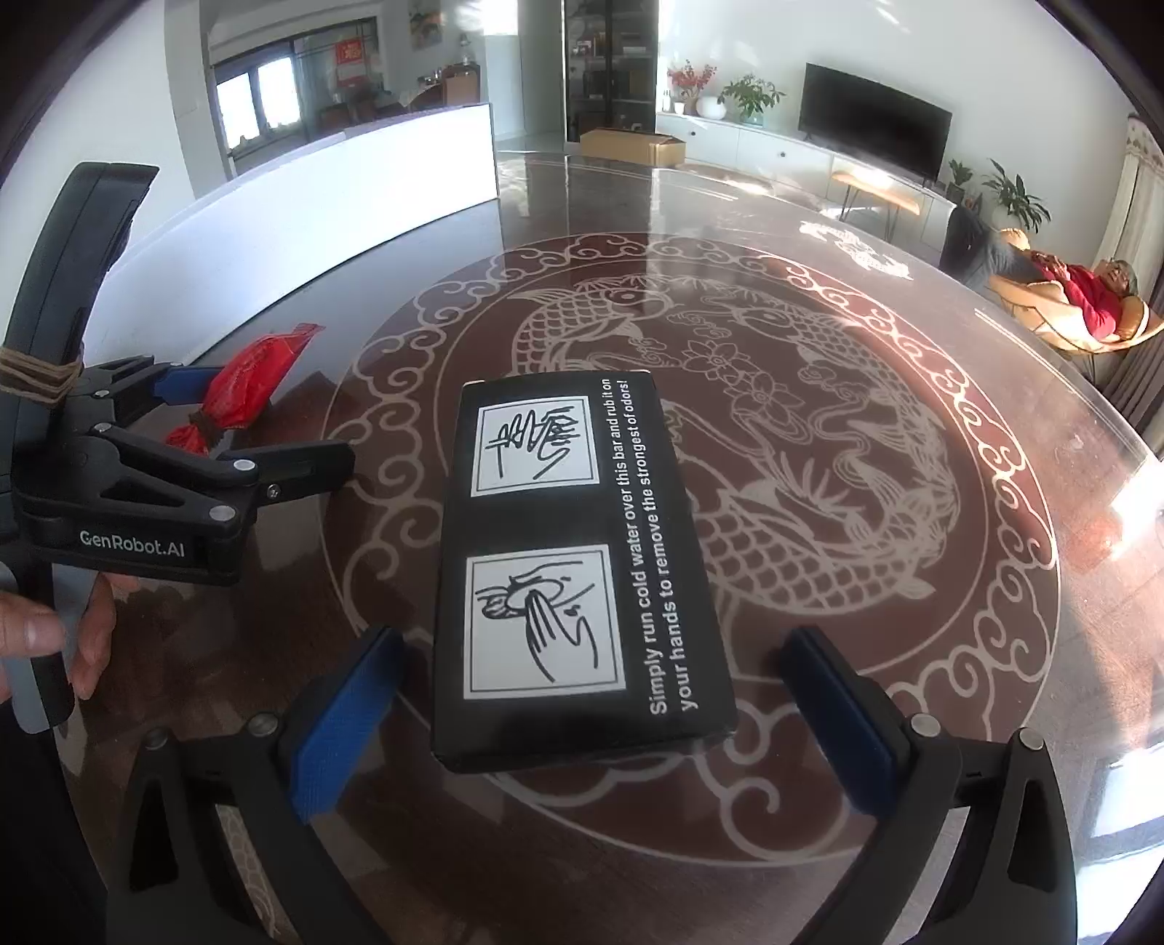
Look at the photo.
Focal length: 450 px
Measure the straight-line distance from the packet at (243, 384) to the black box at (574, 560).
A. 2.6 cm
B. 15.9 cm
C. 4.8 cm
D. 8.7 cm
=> B
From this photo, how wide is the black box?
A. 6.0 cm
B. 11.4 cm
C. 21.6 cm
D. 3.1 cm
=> A
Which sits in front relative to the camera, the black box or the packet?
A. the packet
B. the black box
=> B
